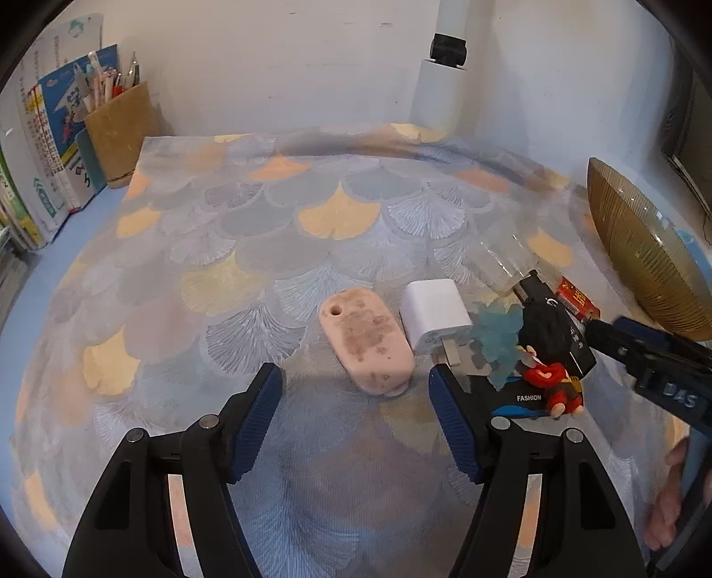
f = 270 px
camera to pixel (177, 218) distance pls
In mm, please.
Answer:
191
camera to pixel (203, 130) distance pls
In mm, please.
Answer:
284
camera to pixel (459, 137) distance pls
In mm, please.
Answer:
217
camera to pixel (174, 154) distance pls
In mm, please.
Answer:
230
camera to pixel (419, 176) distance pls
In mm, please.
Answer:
207
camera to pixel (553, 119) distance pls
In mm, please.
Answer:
238
